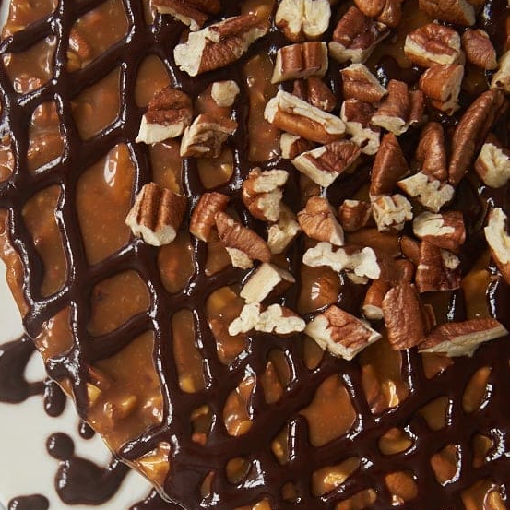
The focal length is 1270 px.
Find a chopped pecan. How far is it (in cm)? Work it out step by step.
Location: (219, 43)
Edge pixels: (177, 65), (266, 20)
Size in the image = sqrt((266 - 177)^2 + (65 - 20)^2) = 100 px
Real size: about 3.0 cm
Distance from the camera = focal length * real size / size in the image = 1270 * 3.0 / 100 = 38.1 cm
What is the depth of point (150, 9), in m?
0.393
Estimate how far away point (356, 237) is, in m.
0.396
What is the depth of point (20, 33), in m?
0.397
